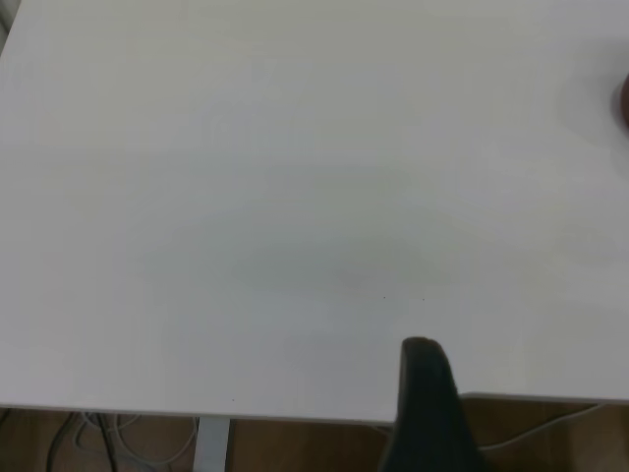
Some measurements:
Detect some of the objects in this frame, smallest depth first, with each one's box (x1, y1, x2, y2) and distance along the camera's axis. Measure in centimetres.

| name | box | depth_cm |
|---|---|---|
| black cable | [45, 413, 76, 472] | 133.0 |
| black cable | [95, 414, 118, 472] | 134.0 |

